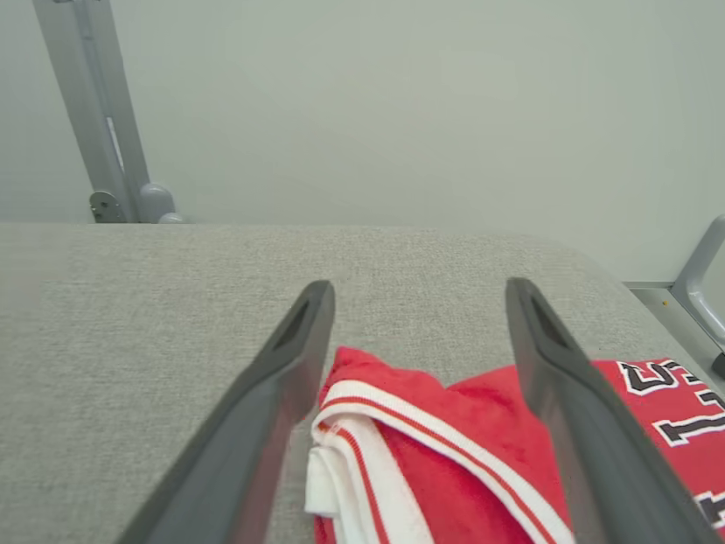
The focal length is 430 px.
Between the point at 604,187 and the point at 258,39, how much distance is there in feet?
1.809

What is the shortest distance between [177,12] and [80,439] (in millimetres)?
476

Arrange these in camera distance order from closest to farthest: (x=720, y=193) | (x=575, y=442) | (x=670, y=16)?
(x=575, y=442), (x=670, y=16), (x=720, y=193)

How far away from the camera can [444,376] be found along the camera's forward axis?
228mm

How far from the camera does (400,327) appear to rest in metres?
0.255

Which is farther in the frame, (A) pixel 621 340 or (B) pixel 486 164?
(B) pixel 486 164

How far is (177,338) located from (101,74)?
1.474ft

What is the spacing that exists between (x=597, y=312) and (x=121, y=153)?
0.597 m

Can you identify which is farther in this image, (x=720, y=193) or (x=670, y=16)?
(x=720, y=193)

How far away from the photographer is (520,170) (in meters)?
0.633

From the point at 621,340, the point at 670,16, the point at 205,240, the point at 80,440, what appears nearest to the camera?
the point at 80,440

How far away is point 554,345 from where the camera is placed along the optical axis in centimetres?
8.2

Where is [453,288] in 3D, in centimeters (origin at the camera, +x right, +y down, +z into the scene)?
(6.3, 1.1, 29.3)

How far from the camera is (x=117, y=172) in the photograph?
1.967 feet

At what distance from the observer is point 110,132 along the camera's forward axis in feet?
1.868

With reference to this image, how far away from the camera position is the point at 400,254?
1.063 feet

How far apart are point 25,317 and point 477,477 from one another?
241mm

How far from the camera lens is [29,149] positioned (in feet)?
1.848

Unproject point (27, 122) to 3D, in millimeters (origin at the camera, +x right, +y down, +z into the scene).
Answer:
(-406, -182, 543)

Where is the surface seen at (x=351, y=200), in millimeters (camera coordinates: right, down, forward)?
(-16, -108, 653)

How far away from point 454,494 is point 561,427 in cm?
10.6

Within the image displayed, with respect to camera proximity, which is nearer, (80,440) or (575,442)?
(575,442)

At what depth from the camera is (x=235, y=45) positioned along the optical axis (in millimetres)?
511
